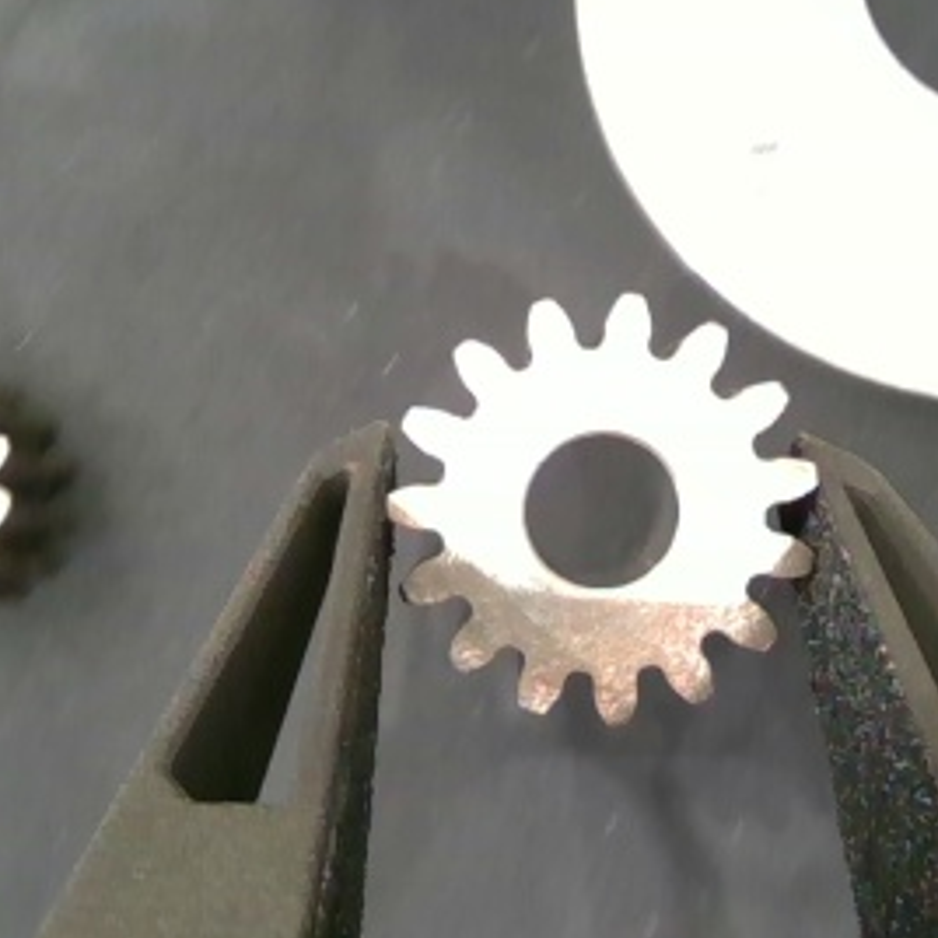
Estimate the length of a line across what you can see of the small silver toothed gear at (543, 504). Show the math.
Real size ≈ 3.6 cm
Edges: (390, 498), (764, 515)
Size in the image = √((764 - 390)² + (515 - 498)²) = 374 px
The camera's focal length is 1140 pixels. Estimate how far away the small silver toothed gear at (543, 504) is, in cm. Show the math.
Depth = focal length × real size / size in the image = 1140 × 3.6 / 374 = 11.0 cm
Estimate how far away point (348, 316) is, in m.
0.192
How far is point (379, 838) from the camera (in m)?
0.191
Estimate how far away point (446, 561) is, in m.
0.110
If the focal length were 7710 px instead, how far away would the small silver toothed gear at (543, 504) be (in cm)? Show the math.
Depth = focal length × real size / size in the image = 7710 × 3.6 / 374 = 74.2 cm
